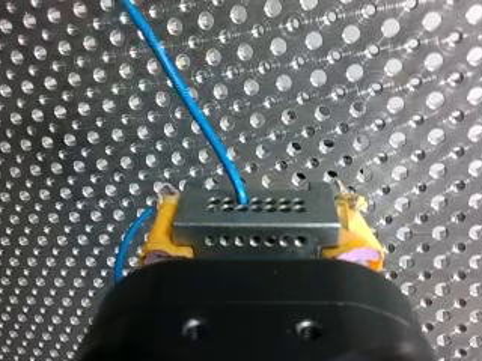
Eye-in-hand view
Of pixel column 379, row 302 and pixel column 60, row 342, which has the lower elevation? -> pixel column 60, row 342
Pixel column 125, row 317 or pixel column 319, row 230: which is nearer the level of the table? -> pixel column 319, row 230
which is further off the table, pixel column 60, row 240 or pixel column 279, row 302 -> pixel column 279, row 302
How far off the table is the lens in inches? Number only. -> 11.1
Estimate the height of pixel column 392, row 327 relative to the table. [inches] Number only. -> 8.6
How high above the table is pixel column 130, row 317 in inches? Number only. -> 9.0
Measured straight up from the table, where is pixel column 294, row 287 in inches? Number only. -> 8.4
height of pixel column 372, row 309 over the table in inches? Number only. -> 8.5
